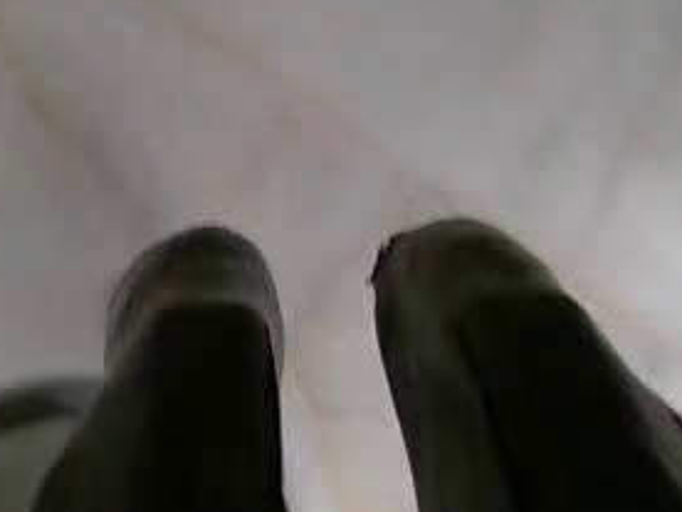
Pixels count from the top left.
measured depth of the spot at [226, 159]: 23.8 in
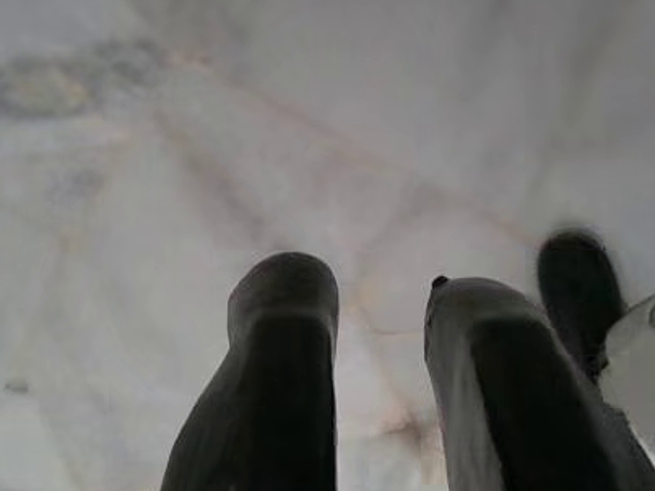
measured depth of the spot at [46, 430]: 29.2 in
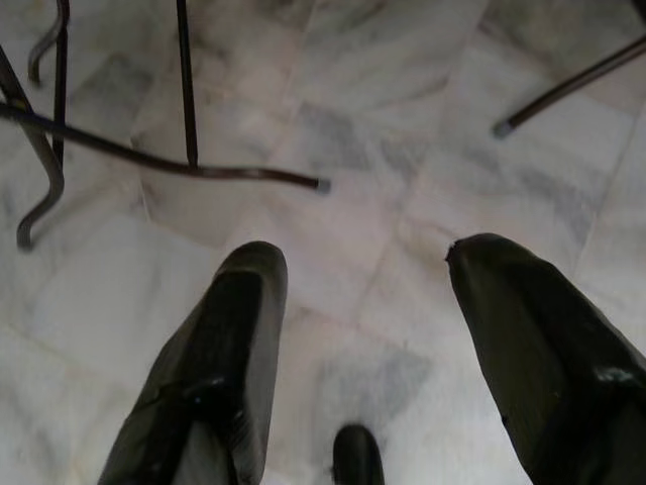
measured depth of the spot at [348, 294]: 25.6 in
